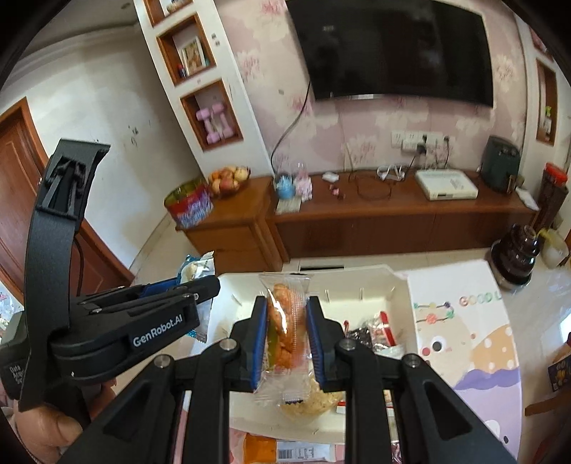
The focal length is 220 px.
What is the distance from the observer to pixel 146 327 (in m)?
0.07

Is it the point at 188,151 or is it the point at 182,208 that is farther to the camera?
the point at 188,151

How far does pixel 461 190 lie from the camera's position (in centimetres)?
81.9

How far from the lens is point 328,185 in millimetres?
1180

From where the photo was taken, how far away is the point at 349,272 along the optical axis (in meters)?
0.32

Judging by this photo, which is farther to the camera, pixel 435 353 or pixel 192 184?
pixel 192 184

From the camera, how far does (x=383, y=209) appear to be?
0.94 m

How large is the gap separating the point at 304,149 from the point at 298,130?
12.3 cm

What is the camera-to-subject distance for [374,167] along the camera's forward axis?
3.909ft

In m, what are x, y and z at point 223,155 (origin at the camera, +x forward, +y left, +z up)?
(1.180, 0.372, 0.534)

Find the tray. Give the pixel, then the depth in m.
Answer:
(400, 286), 0.294 m

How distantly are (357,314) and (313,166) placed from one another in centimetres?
111.2

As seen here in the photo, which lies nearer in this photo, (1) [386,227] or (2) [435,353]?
(2) [435,353]

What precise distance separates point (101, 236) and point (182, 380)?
6.791 feet

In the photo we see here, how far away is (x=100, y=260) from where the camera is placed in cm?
146.2

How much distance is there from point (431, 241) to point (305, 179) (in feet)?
2.61

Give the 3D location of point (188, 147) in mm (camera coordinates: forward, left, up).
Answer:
(2425, 1274, 1276)

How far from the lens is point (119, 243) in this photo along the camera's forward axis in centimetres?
158.6
